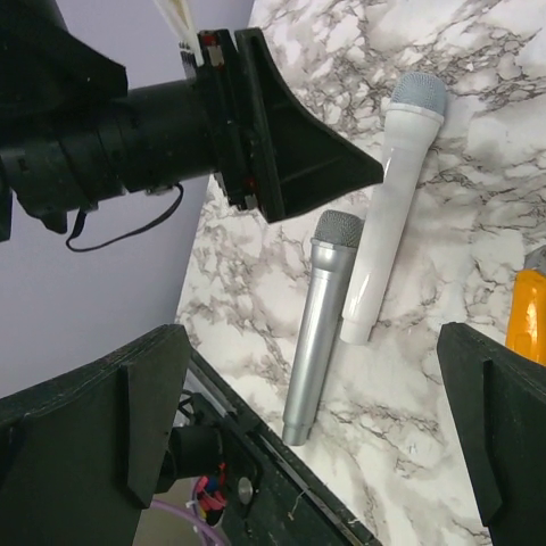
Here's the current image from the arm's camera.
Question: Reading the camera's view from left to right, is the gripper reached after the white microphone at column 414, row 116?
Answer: No

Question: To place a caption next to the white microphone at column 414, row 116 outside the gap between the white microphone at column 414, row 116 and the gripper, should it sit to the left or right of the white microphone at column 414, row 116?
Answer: Right

